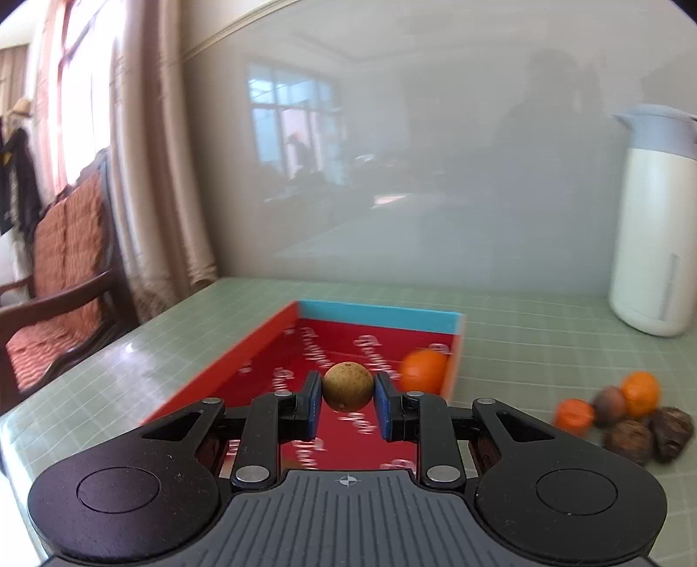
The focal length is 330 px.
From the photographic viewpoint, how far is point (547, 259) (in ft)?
1.336

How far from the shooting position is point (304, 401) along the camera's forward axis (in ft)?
0.343

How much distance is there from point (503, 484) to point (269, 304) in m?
0.458

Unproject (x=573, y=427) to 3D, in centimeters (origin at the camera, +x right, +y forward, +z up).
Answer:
(15.7, 17.3, -8.7)

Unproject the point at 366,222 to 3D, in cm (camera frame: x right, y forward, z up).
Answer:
(3.1, 51.7, 12.7)

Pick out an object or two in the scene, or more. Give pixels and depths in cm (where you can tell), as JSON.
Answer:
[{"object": "red box", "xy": [261, 344], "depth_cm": 28.5}, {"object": "wooden chair", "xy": [60, 279]}, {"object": "small round brown fruit", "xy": [347, 386], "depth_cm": 12.4}]

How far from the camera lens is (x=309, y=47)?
42.8 cm

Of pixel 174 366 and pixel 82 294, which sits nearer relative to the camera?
pixel 174 366

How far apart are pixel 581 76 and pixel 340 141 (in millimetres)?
393

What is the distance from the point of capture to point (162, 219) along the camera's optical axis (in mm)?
595

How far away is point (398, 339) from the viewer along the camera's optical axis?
30.0 centimetres

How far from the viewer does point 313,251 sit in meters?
0.579

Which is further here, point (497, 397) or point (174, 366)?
point (174, 366)

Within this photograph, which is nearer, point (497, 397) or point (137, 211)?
point (497, 397)

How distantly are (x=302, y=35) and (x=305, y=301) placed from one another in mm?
471

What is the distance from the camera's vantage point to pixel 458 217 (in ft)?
1.471

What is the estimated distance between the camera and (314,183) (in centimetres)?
52.9

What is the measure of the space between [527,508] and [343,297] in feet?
1.422
